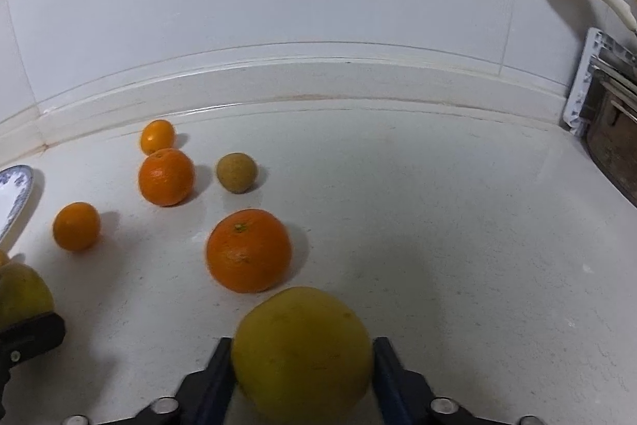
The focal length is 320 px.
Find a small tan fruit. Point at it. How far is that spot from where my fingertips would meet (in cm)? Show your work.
Where the fingertips would meet: at (306, 346), depth: about 12.9 cm
Small tan fruit: at (237, 170), depth: about 19.4 cm
Forward = object depth - fingertip depth = 19.4 - 12.9 = 6.5 cm
Right of the fingertips: about -4.3 cm
Down from the fingertips: about -9.3 cm
Total distance = sqrt(forward^2 + right^2 + down^2) = sqrt(6.5^2 + (-4.3)^2 + (-9.3)^2) = 12.1 cm
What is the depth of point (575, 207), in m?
0.21
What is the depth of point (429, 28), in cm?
25.8
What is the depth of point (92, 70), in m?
0.26
